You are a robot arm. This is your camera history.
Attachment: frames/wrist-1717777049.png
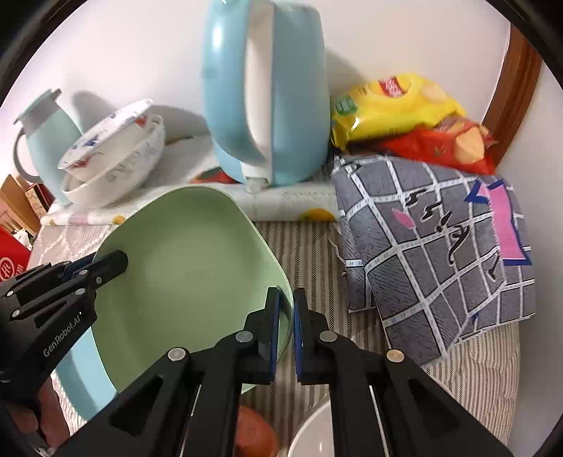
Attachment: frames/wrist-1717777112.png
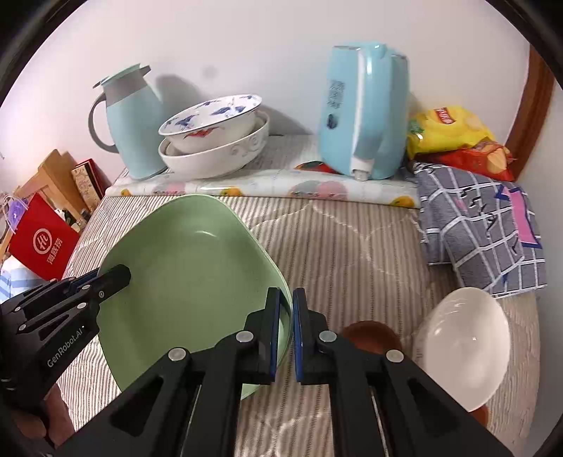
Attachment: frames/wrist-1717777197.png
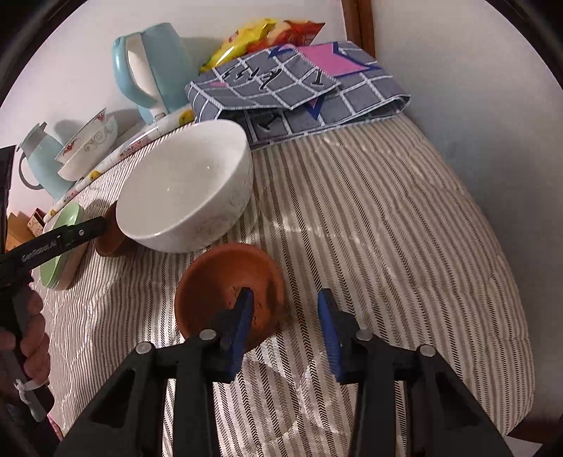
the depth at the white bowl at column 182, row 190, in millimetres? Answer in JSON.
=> {"estimate_mm": 185}
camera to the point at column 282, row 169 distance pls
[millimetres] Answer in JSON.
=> {"estimate_mm": 200}
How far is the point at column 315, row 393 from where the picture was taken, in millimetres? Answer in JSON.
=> {"estimate_mm": 109}
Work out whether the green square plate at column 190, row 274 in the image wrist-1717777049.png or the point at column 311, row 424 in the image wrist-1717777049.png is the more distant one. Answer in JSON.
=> {"estimate": "green square plate at column 190, row 274 in the image wrist-1717777049.png"}
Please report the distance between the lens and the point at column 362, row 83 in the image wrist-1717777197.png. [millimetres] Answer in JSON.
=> {"estimate_mm": 201}
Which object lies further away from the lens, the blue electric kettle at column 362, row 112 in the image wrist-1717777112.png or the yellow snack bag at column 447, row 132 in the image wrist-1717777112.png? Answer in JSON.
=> {"estimate": "yellow snack bag"}
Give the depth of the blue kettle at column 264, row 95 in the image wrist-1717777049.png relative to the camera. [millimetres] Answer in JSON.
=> {"estimate_mm": 153}
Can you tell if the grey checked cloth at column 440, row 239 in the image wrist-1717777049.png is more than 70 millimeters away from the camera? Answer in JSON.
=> {"estimate": true}
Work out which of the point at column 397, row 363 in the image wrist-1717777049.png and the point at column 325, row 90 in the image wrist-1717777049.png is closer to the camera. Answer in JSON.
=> {"estimate": "point at column 397, row 363 in the image wrist-1717777049.png"}
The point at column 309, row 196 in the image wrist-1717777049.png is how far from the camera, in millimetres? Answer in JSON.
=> {"estimate_mm": 208}
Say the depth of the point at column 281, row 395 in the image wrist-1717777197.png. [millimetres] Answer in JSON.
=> {"estimate_mm": 111}
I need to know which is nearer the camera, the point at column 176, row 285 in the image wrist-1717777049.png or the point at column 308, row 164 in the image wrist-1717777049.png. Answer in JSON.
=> {"estimate": "point at column 176, row 285 in the image wrist-1717777049.png"}
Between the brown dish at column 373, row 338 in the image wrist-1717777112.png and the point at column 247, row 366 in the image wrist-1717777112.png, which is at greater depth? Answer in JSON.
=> {"estimate": "brown dish at column 373, row 338 in the image wrist-1717777112.png"}
